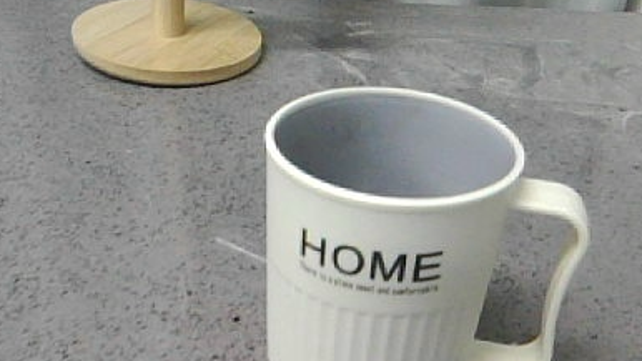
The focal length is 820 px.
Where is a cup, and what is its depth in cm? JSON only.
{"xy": [395, 183], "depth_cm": 31.8}
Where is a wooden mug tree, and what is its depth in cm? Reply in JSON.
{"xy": [162, 40], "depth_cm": 54.1}
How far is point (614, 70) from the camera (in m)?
0.58
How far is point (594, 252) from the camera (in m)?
0.40
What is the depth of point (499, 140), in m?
0.28
